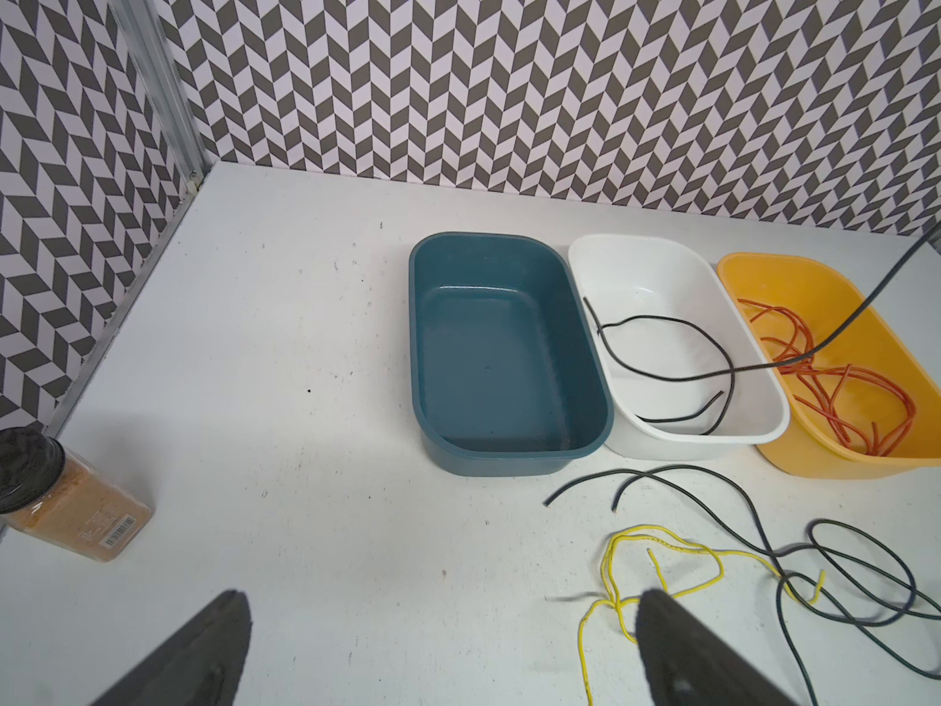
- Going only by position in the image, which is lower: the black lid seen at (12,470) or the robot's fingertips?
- the robot's fingertips
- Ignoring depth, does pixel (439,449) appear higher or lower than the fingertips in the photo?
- higher
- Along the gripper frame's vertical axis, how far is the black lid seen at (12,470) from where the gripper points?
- down by 1.9 inches
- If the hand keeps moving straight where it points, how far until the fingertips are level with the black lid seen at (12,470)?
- around 4.5 inches
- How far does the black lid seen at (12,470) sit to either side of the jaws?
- left by 9.0 inches
